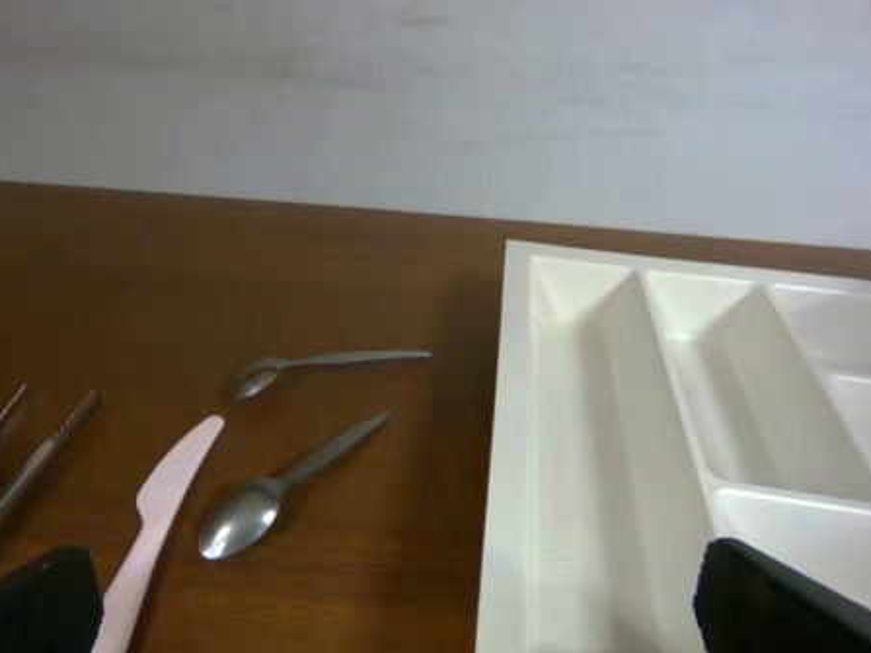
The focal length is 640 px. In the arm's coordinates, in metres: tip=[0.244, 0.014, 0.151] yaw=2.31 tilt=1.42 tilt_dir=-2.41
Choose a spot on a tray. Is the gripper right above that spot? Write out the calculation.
Tray: pixel (772, 408)
Spot straight below the gripper: below the picture
Gap right in the picture ≈ 0.230 m
Gap up in the picture ≈ 0.234 m
Picture right, in the arm's axes = (cos(yaw), sin(yaw)) = (cos(2.31), sin(2.31)) = (-0.674, 0.739)
Picture up, in the arm's axes = (-sin(yaw), cos(yaw)) = (-0.739, -0.674)
Move = gap right × picture right + gap up × picture up = 0.230 × (-0.674, 0.739) + 0.234 × (-0.739, -0.674) = (-0.328, 0.012) m
Goal = tip + move = (0.244, 0.014) + (-0.328, 0.012) = (-0.084, 0.026) m
Distance to move = √((-0.328)² + 0.012²) = 0.328 m
Lined up (within 0.02 m)? 0.328 ≥ 0.02, so no
